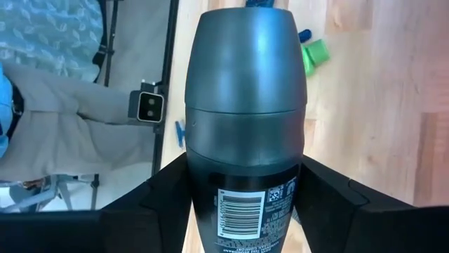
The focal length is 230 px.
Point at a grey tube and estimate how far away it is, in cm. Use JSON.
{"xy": [245, 120], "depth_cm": 7.0}
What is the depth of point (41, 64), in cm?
169.0
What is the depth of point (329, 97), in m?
0.24
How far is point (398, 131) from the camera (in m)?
0.21
